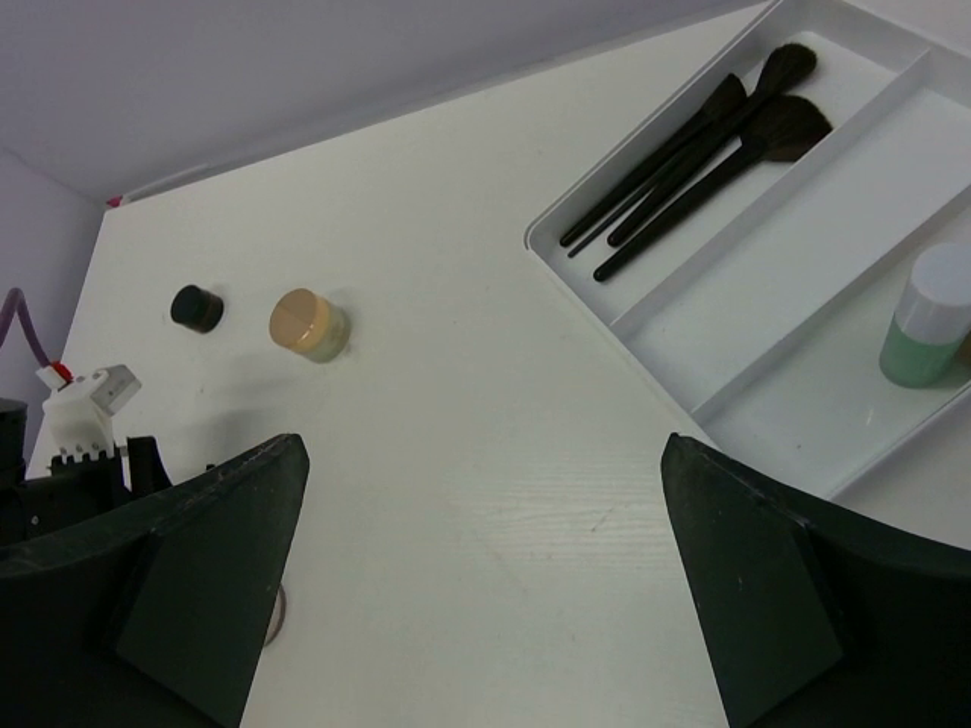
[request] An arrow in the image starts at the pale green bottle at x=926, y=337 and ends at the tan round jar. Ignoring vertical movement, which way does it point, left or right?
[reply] Left
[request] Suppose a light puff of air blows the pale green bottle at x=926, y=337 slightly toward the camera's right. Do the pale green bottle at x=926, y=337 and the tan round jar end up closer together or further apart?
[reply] Further apart
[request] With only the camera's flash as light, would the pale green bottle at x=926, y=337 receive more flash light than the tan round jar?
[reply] Yes
